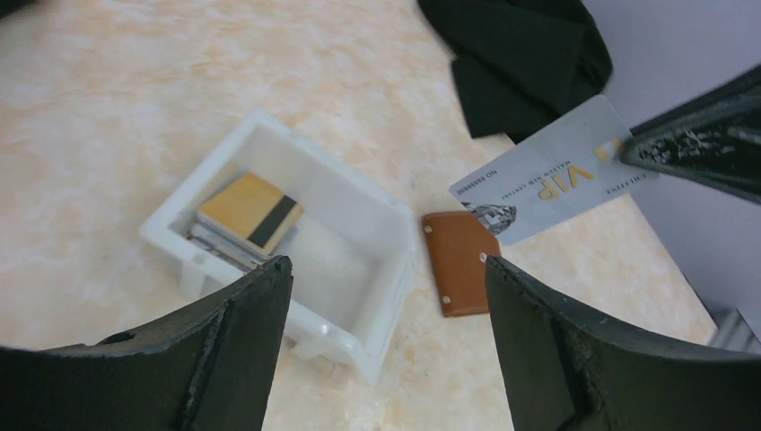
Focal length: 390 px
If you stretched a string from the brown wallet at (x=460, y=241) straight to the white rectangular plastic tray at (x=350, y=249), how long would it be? 11.6 centimetres.
